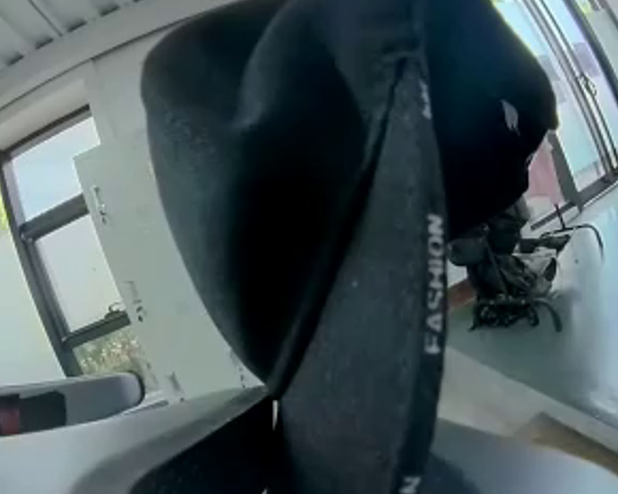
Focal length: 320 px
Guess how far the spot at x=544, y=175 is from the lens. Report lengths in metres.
1.732 m from the camera.

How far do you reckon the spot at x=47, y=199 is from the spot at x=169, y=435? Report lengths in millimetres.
About 2625 mm.

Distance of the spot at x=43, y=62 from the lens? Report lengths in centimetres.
Roughly 150.4 cm from the viewpoint.

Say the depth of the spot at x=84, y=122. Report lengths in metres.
1.939 m, roughly.

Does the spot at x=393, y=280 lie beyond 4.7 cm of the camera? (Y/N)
Y.

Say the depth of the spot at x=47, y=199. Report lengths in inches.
I'd say 74.9 in.

